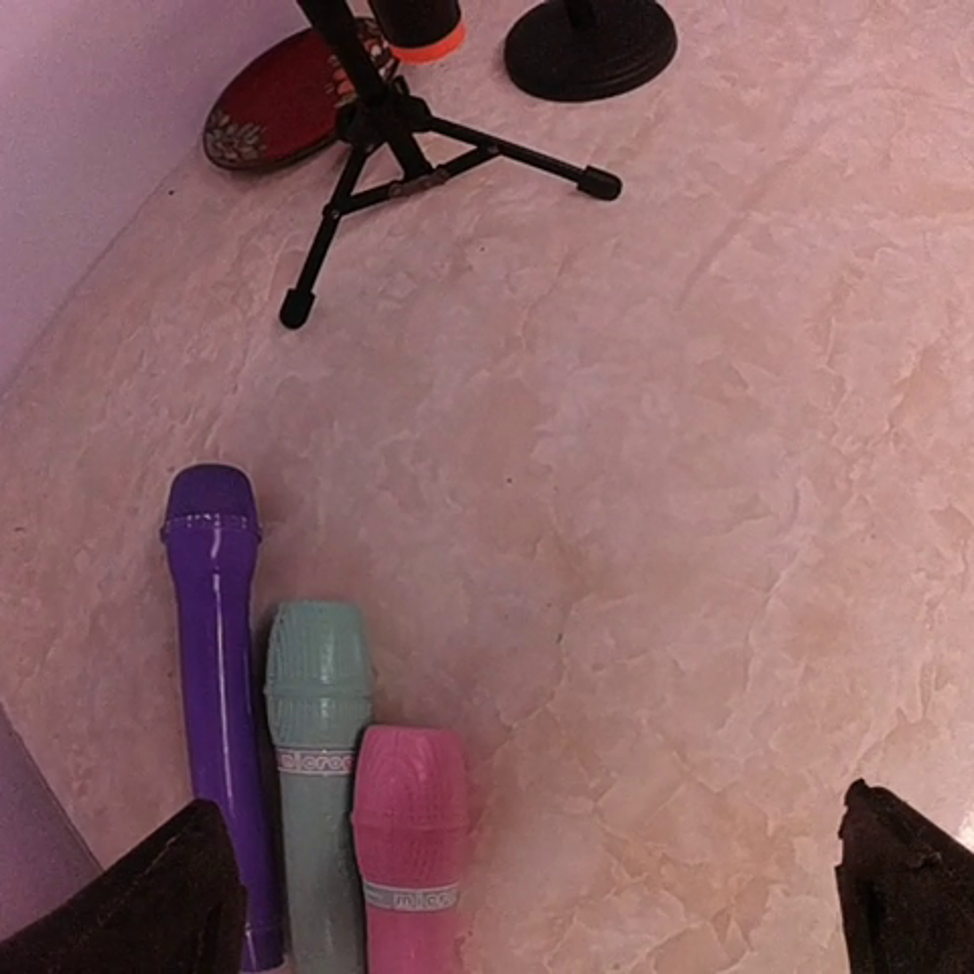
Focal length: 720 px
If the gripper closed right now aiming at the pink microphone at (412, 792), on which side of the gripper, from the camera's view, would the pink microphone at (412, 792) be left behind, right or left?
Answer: left
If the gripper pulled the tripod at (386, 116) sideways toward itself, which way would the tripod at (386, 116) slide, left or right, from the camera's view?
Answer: right
